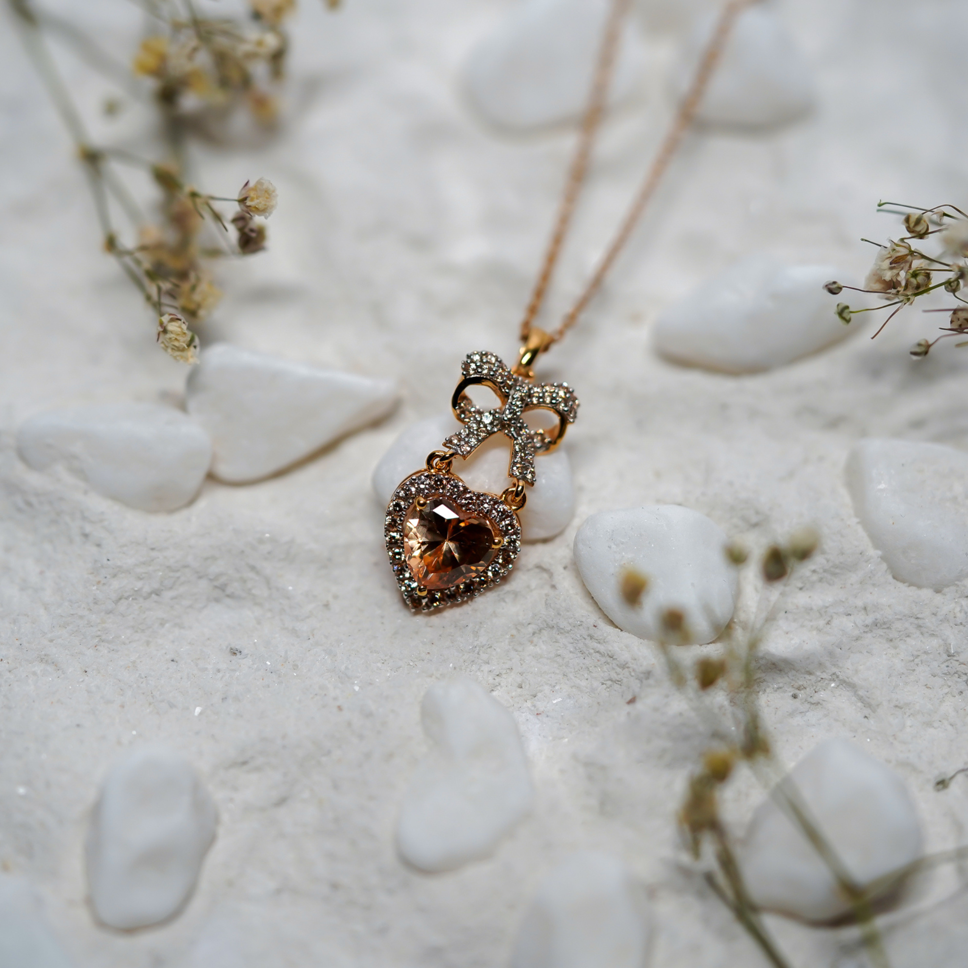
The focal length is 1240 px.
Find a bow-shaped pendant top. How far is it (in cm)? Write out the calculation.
Position in the image: (508, 412)
Endpoints: (456, 389), (562, 436)
Span in the image = √((562 − 456)² + (436 − 389)²) = 116 px
True span ≈ 1.1 cm
Depth = focal length × true span / span in the image = 1240 × 1.1 / 116 = 11.8 cm
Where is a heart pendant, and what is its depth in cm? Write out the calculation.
Position in the image: (460, 515)
Endpoints: (415, 610), (545, 333)
Span in the image = √((545 − 415)² + (610 − 333)²) = 306 px
True span ≈ 2.9 cm
Depth = focal length × true span / span in the image = 1240 × 2.9 / 306 = 11.8 cm
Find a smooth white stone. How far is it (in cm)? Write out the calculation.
Position in the image: (277, 409)
Endpoints: (188, 410), (395, 402)
Span in the image = √((395 − 188)² + (410 − 402)²) = 207 px
True span ≈ 2.0 cm
Depth = focal length × true span / span in the image = 1240 × 2.0 / 207 = 12.0 cm
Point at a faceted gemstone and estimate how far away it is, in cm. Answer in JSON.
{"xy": [446, 543], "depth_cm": 11.6}
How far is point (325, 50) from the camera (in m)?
0.14
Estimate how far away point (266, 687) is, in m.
0.11
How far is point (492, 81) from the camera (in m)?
0.14
